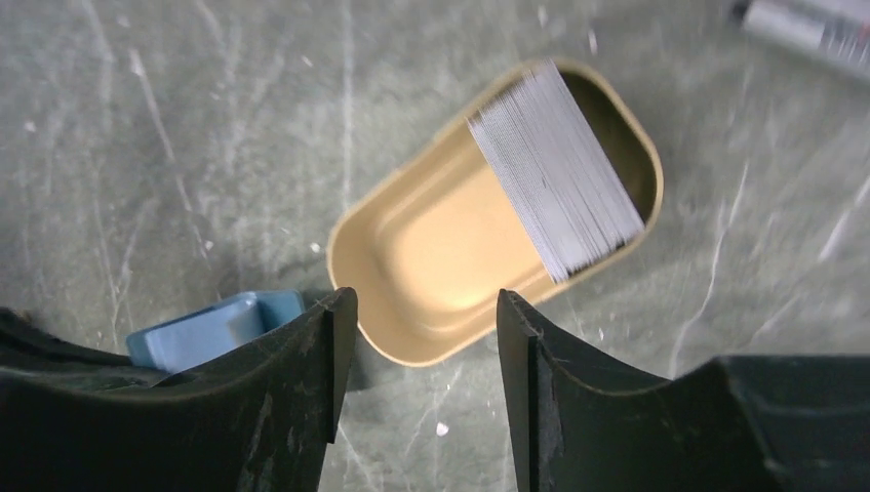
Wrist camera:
[request] In the approach direction, what's the distance between the fingertips and the blue cover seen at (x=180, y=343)? Roughly is fine.
[reply] 61 mm forward.
[request] How far to go forward till I'm level with the tan oval tray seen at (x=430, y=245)? Roughly is fine.
[reply] That'd be 107 mm.
[request] To grab the blue cover, do I steer left or right?
[reply] My answer: left.
